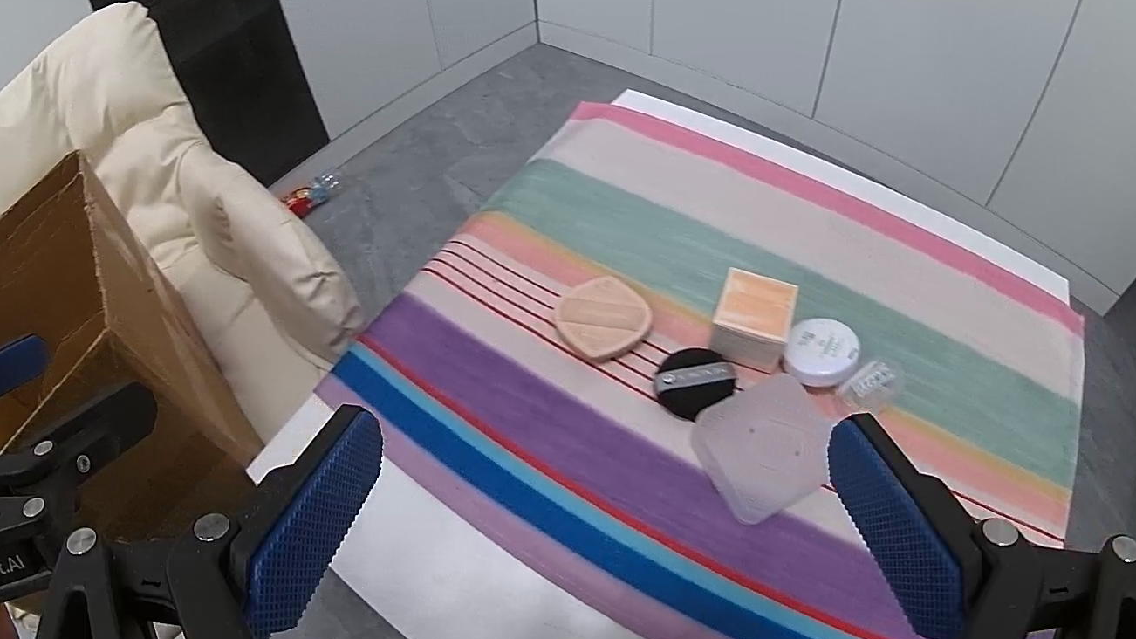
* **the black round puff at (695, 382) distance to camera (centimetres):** 35.0
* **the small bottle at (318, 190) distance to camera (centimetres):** 114.5
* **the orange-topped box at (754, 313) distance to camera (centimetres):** 34.7
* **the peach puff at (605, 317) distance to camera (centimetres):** 38.3
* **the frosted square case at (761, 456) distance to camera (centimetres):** 30.4
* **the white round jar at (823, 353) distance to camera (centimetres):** 34.8
